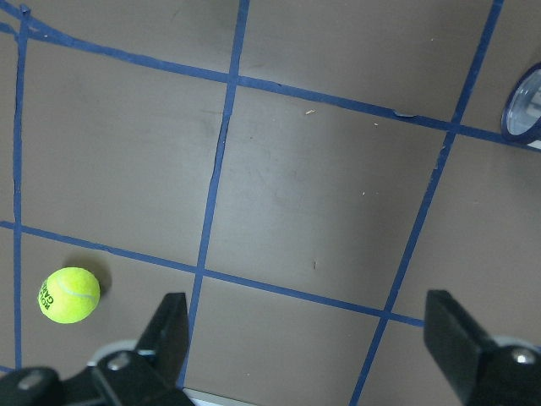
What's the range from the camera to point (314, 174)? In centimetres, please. 44.4 cm
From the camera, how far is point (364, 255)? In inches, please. 18.5 in
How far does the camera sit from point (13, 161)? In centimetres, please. 47.2 cm
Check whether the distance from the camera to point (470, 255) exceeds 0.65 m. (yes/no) no
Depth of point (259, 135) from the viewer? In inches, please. 17.2 in
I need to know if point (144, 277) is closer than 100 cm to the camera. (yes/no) yes
